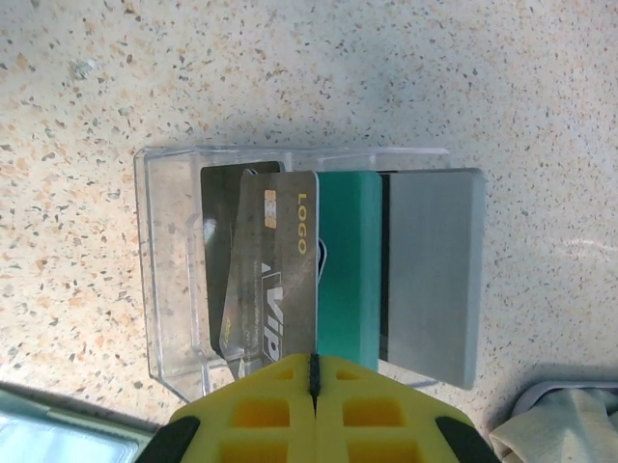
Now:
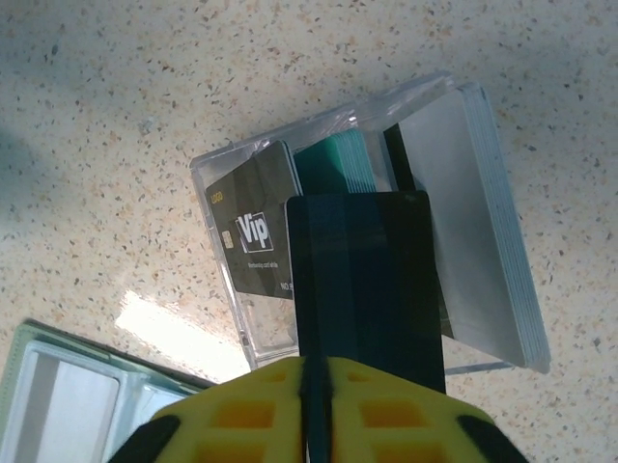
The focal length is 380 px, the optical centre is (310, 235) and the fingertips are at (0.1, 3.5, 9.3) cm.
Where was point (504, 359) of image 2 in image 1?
[436, 377]
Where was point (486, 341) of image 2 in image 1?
[424, 362]
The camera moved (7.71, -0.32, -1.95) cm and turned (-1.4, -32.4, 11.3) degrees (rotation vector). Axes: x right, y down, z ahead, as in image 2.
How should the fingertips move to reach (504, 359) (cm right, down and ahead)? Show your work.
Same point in image 1: (436, 377)
Lens distortion: small
Corrected for the turn = (436, 377) rotated by (1.4, 32.4, -11.3) degrees = (817, 368)
Parallax in x = 817 - 504 = 313 px
Pixels from centre = 817 - 310 = 507 px
Depth = (focal length * move right - pixels from centre * move ahead) / parallax = (380 * 7.71 - 507 * (-1.95)) / 313 = (2929.8 - (-988.65)) / 313 = 3918.45 / 313 = 12.5 cm
Right of the camera = (x - centre x) * depth / focal length = (504 - 310) * 12.5 / 380 = 6.4 cm
Down from the camera = (y - centre y) * depth / focal length = (359 - 235) * 12.5 / 380 = 4.1 cm
Offset = (right, down, depth) - fingertips = (6.4, 4.1, 12.5) - (0.1, 3.5, 9.3) = (6.3, 0.6, 3.2) cm
Would closing now pinch that exact spot? no
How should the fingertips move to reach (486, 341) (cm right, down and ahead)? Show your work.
Same point in image 1: (424, 362)
Lens distortion: small
Corrected for the turn = (424, 362) rotated by (1.4, 32.4, -11.3) degrees = (785, 346)
Parallax in x = 785 - 486 = 299 px
Pixels from centre = 785 - 310 = 475 px
Depth = (focal length * move right - pixels from centre * move ahead) / parallax = (380 * 7.71 - 475 * (-1.95)) / 299 = (2929.8 - (-926.25)) / 299 = 3856.05 / 299 = 12.9 cm
Right of the camera = (x - centre x) * depth / focal length = (486 - 310) * 12.9 / 380 = 6.0 cm
Down from the camera = (y - centre y) * depth / focal length = (341 - 235) * 12.9 / 380 = 3.6 cm
Offset = (right, down, depth) - fingertips = (6.0, 3.6, 12.9) - (0.1, 3.5, 9.3) = (5.9, 0.1, 3.6) cm
Would closing now pinch that exact spot? no
